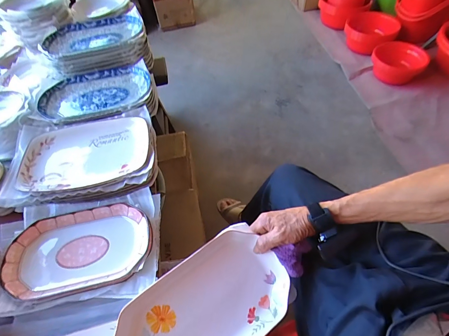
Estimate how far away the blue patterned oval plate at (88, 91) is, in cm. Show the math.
Edges: (36, 105), (151, 84)
Physical size ≈ 33.7 cm
Apparent size = √((151 - 36)² + (105 - 84)²) = 117 px
Focal length ≈ 270 px
Depth = focal length × physical size / apparent size = 270 × 33.7 / 117 = 77.8 cm
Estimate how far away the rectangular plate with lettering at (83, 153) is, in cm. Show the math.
Edges: (19, 169), (149, 142)
Physical size ≈ 32.5 cm
Apparent size = √((149 - 19)² + (169 - 142)²) = 133 px
Depth = focal length × physical size / apparent size = 270 × 32.5 / 133 = 66.0 cm
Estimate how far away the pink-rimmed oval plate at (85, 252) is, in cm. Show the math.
Edges: (0, 270), (152, 237)
Physical size ≈ 31.8 cm
Apparent size = √((152 - 0)² + (270 - 237)²) = 156 px
Depth = focal length × physical size / apparent size = 270 × 31.8 / 156 = 55.0 cm
